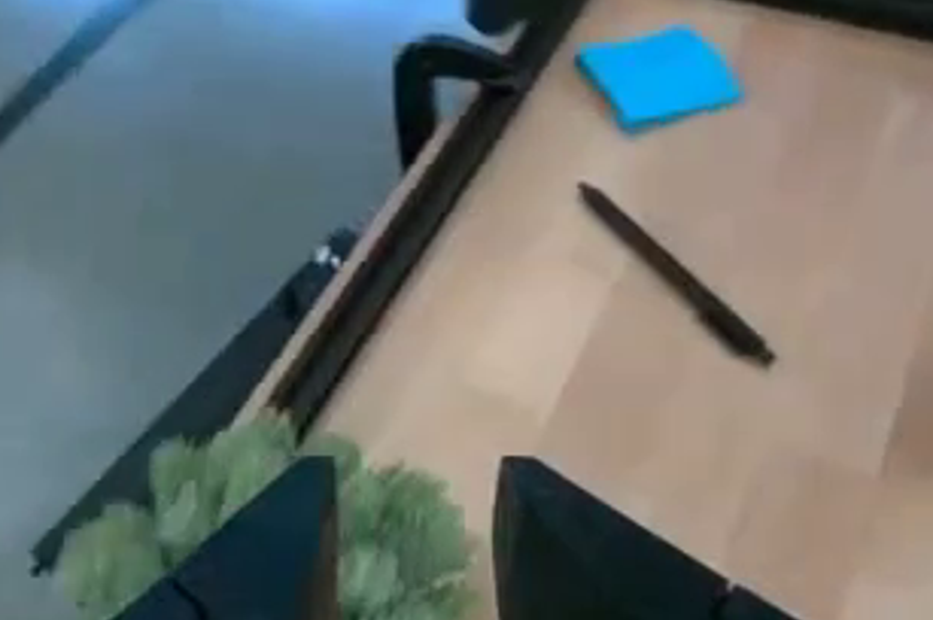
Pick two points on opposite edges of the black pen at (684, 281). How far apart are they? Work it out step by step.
True size ≈ 13.6 cm
Opposite edges: (589, 186), (767, 364)
Apparent size = √((767 − 589)² + (364 − 186)²) = 252 px
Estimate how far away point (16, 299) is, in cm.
163.4
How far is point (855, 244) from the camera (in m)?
0.507
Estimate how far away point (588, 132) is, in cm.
57.7
